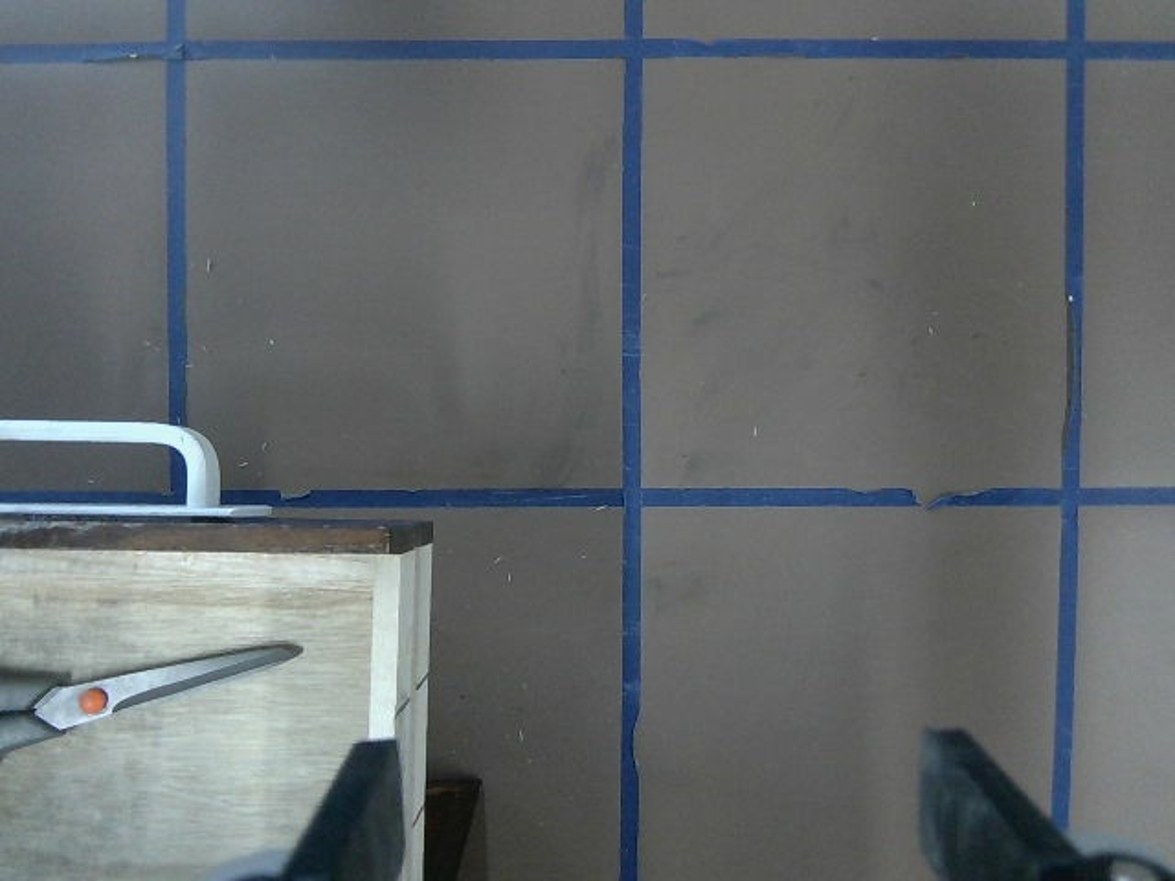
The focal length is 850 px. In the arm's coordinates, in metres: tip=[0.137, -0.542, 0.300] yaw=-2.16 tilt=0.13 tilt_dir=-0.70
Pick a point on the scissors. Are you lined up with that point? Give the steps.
Scissors: pixel (43, 707)
Where the gripper would land: (612, 561)
Gap right in the image: about -0.230 m
Gap up in the image: about -0.039 m
Image right, in the arm's axes = (cos(yaw), sin(yaw)) = (cos(-2.16), sin(-2.16)) = (-0.556, -0.831)
Image up, in the arm's axes = (-sin(yaw), cos(yaw)) = (0.831, -0.556)
Move = gap right * image right + gap up * image up = -0.230 * (-0.556, -0.831) + (-0.039) * (0.831, -0.556) = (0.095, 0.213) m
Goal = tip + move = (0.137, -0.542) + (0.095, 0.213) = (0.232, -0.329) m
Distance to move = sqrt(0.095^2 + 0.213^2) = 0.233 m
Lined up (within 0.02 m)? 0.233 >= 0.02, so no
